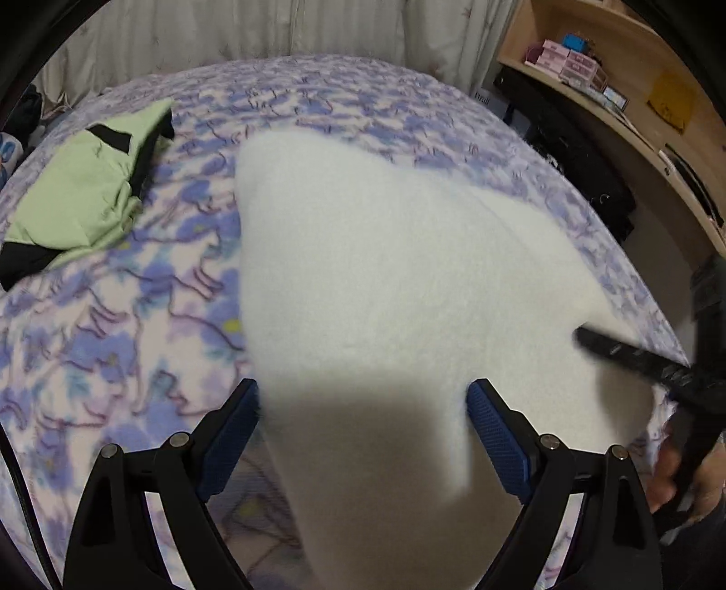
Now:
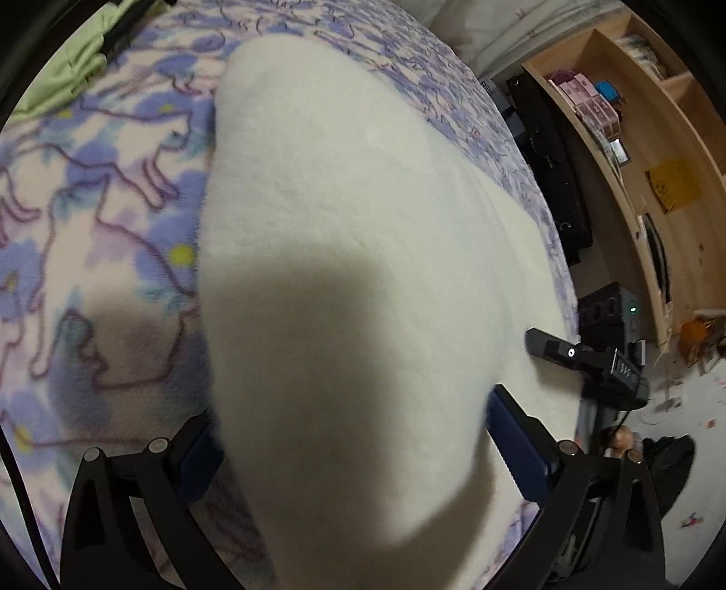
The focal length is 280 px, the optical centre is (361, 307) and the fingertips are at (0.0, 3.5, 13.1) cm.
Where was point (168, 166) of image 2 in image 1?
[211, 269]
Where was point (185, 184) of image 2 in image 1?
[226, 279]
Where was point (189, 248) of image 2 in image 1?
[237, 320]
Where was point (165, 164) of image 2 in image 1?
[209, 268]
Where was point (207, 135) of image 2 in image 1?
[234, 240]
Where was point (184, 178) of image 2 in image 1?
[224, 275]
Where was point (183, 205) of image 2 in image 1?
[227, 293]
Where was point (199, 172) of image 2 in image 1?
[235, 268]
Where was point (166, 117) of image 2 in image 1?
[201, 235]
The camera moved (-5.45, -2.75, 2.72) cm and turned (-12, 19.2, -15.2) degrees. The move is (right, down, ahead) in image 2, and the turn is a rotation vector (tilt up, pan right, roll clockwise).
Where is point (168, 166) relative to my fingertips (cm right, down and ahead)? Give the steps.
Same point in image 1: (211, 269)
Lens distortion: too large to triangulate
Depth ≈ 11.2 cm
Right of the camera ≈ -10.7 cm
Down from the camera ≈ -7.8 cm
Offset = (right, down, depth) - fingertips = (-10.7, -7.8, 11.2) - (0.0, 3.5, 13.1) = (-10.7, -11.3, -1.9) cm
Is that point where the fingertips would close? no
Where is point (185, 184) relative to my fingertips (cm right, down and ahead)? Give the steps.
Same point in image 1: (226, 279)
Lens distortion: too large to triangulate
Depth ≈ 11.7 cm
Right of the camera ≈ -9.4 cm
Down from the camera ≈ -6.6 cm
Offset = (right, down, depth) - fingertips = (-9.4, -6.6, 11.7) - (0.0, 3.5, 13.1) = (-9.4, -10.1, -1.4) cm
Is that point where the fingertips would close? no
